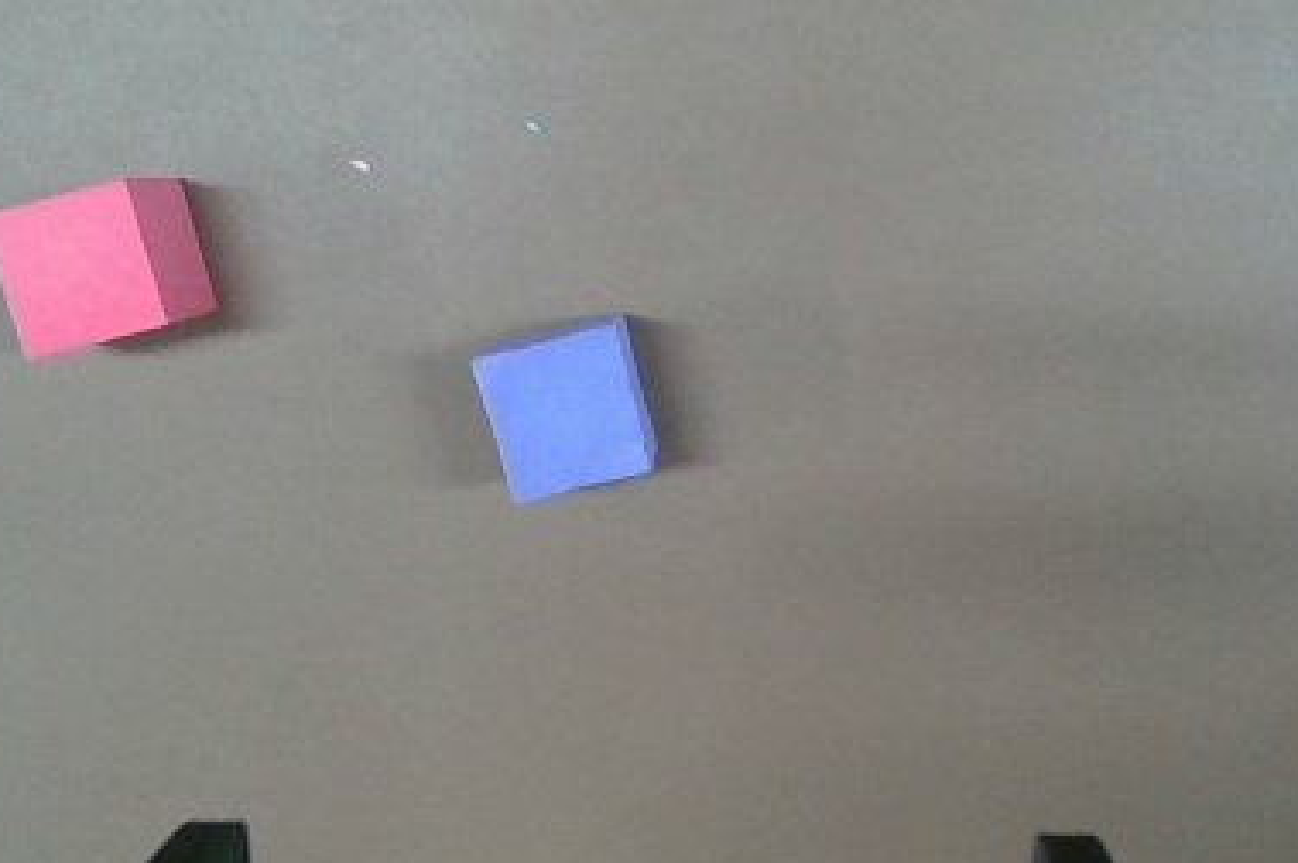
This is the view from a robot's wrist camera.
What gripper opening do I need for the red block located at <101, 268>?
7.9 cm
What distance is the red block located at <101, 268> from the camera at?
52.2 cm
